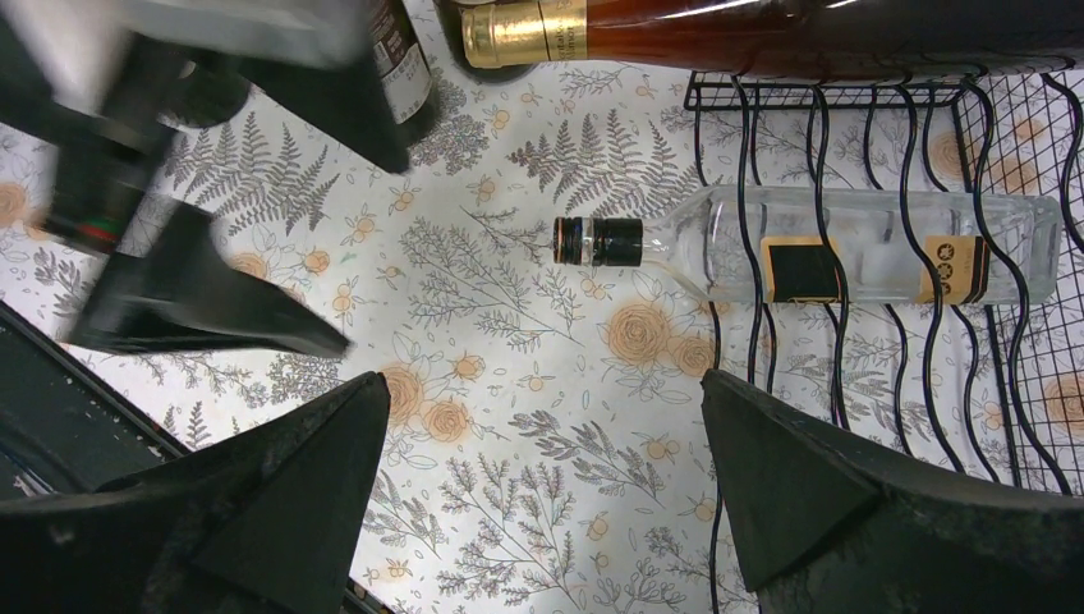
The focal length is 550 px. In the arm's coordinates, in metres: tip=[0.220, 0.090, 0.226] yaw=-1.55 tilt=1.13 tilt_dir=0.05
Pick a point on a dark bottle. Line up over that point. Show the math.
Dark bottle: at (408, 82)
Where the gripper would land: (572, 427)
Error right in the image ≈ -0.102 m
Error up in the image ≈ 0.216 m
Image right, in the arm's axes = (cos(yaw), sin(yaw)) = (cos(-1.55), sin(-1.55)) = (0.021, -1.000)
Image up, in the arm's axes = (-sin(yaw), cos(yaw)) = (1.000, 0.021)
Move = error right · image right + error up · image up = -0.102 · (0.021, -1.000) + 0.216 · (1.000, 0.021) = (0.214, 0.107) m
Target = tip + move = (0.220, 0.090) + (0.214, 0.107) = (0.434, 0.197) m
Distance to move = √(0.214² + 0.107²) = 0.239 m
Lined up before moving (within 0.02 m)? 0.239 ≥ 0.02, so no
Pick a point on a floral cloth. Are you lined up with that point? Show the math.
Floral cloth: at (543, 502)
Where the gripper would land: (572, 427)
Error right in the image ≈ -0.019 m
Error up in the image ≈ -0.048 m
Image right, in the arm's axes = (cos(yaw), sin(yaw)) = (cos(-1.55), sin(-1.55)) = (0.021, -1.000)
Image up, in the arm's axes = (-sin(yaw), cos(yaw)) = (1.000, 0.021)
Move = error right · image right + error up · image up = -0.019 · (0.021, -1.000) + (-0.048) · (1.000, 0.021) = (-0.048, 0.018) m
Target = tip + move = (0.220, 0.090) + (-0.048, 0.018) = (0.172, 0.108) m
Distance to move = √((-0.048)² + 0.018²) = 0.051 m
Lined up (within 0.02 m)? 0.051 ≥ 0.02, so no
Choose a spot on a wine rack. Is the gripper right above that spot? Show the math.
Wine rack: at (998, 105)
Where the gripper would land: (572, 427)
Error right in the image ≈ 0.315 m
Error up in the image ≈ 0.227 m
Image right, in the arm's axes = (cos(yaw), sin(yaw)) = (cos(-1.55), sin(-1.55)) = (0.021, -1.000)
Image up, in the arm's axes = (-sin(yaw), cos(yaw)) = (1.000, 0.021)
Move = error right · image right + error up · image up = 0.315 · (0.021, -1.000) + 0.227 · (1.000, 0.021) = (0.234, -0.310) m
Target = tip + move = (0.220, 0.090) + (0.234, -0.310) = (0.454, -0.220) m
Distance to move = √(0.234² + (-0.310)²) = 0.388 m
Lined up (within 0.02 m)? 0.388 ≥ 0.02, so no
